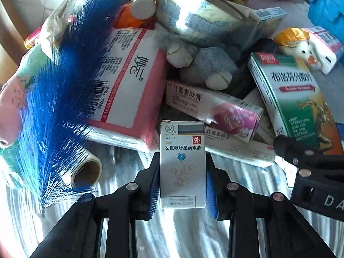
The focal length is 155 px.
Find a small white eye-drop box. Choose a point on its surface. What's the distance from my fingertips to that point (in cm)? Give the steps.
Where the fingertips would meet: pixel (182, 157), depth ≈ 13.1 cm
Small white eye-drop box: pixel (183, 163), depth ≈ 9.7 cm
Forward = object depth - fingertip depth = 9.7 - 13.1 = -3.4 cm
Right of the fingertips ≈ 0.0 cm
Down from the fingertips ≈ -0.4 cm
Total distance = √(forward² + right² + down²) = √((-3.4)² + 0.0² + (-0.4)²) = 3.4 cm
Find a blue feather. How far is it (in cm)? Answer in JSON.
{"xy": [58, 96], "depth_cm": 8.6}
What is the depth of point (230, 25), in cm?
11.5
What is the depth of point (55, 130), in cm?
8.3
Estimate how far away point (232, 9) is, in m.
0.13
